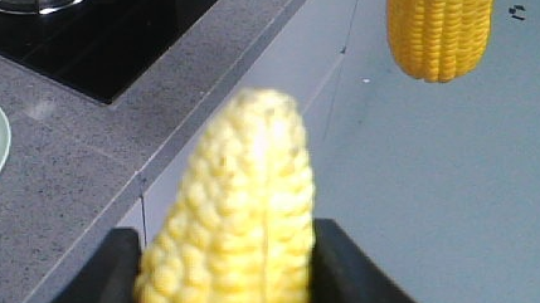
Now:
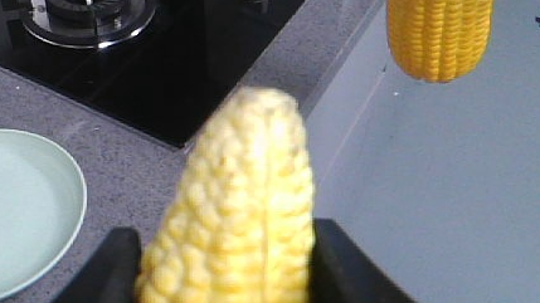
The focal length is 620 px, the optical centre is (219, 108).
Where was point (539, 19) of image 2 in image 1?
[512, 10]
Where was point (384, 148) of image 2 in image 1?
[353, 133]
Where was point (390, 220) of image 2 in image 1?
[355, 201]
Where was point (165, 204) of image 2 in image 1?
[87, 152]
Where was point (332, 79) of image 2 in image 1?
[266, 47]
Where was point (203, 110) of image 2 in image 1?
[133, 70]
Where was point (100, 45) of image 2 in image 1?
[42, 12]
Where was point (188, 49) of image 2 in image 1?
[126, 16]
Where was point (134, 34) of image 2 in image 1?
[76, 1]
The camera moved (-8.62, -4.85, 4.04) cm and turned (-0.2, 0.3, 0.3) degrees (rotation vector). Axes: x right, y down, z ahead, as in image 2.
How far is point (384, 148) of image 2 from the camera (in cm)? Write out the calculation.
Same point in image 1: (353, 133)
Lens distortion: small
Without the rotation = (353, 133) rotated by (0.2, -0.3, -0.3) degrees = (350, 130)
Shift in x = 350 - 384 = -34 px
Pixels from centre = 350 - 219 = 131 px
Depth = (focal length * move right - pixels from centre * move ahead) / shift = (620 * (-8.62) - 131 * 4.04) / (-34) = (-5344.4 - 529.24) / (-34) = -5873.64 / (-34) = 172.8 cm
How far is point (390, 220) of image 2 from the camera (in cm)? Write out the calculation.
Same point in image 1: (355, 201)
Lens distortion: small
Without the rotation = (355, 201) rotated by (0.2, -0.3, -0.3) degrees = (352, 198)
Shift in x = 352 - 390 = -38 px
Pixels from centre = 352 - 219 = 133 px
Depth = (focal length * move right - pixels from centre * move ahead) / shift = (620 * (-8.62) - 133 * 4.04) / (-38) = (-5344.4 - 537.32) / (-38) = -5881.72 / (-38) = 154.8 cm
